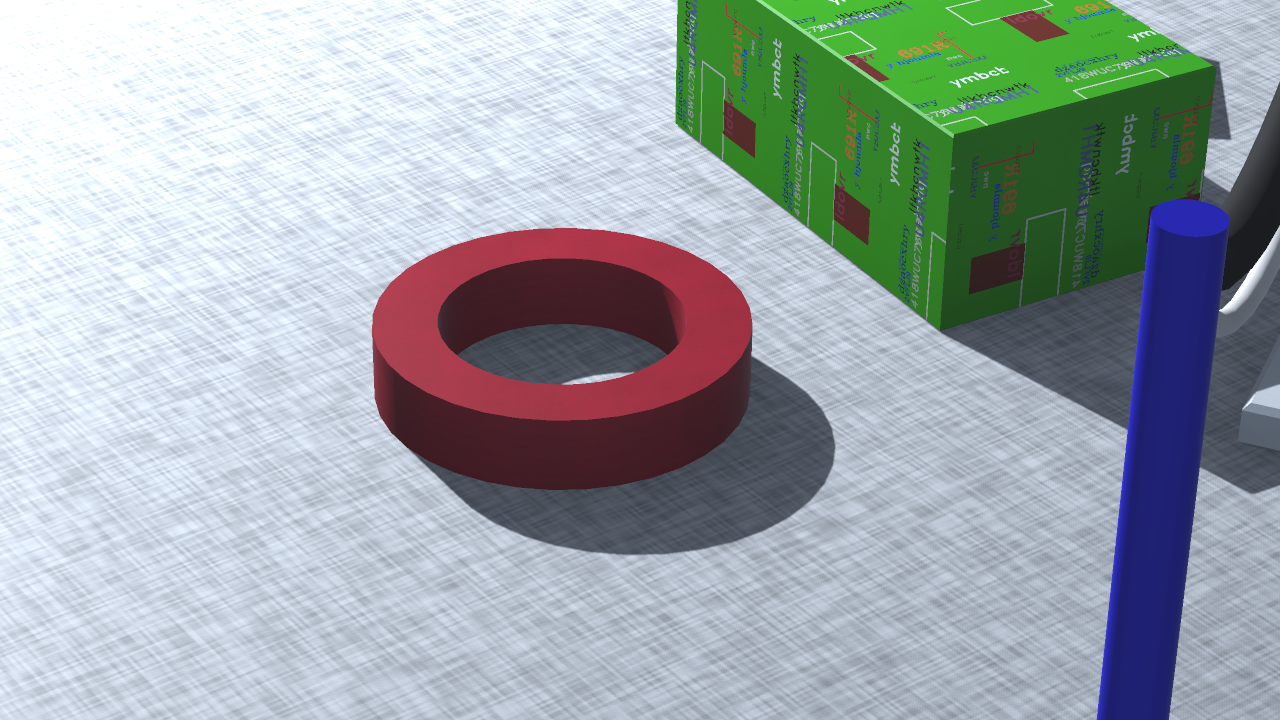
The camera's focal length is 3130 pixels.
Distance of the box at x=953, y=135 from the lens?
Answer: The box at x=953, y=135 sits about 96.1 cm away.
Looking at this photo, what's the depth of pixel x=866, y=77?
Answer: Pixel x=866, y=77 sits about 99.6 cm away.
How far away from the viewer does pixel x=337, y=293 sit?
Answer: Maybe 101.3 cm.
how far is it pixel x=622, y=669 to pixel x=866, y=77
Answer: roughly 24.4 cm
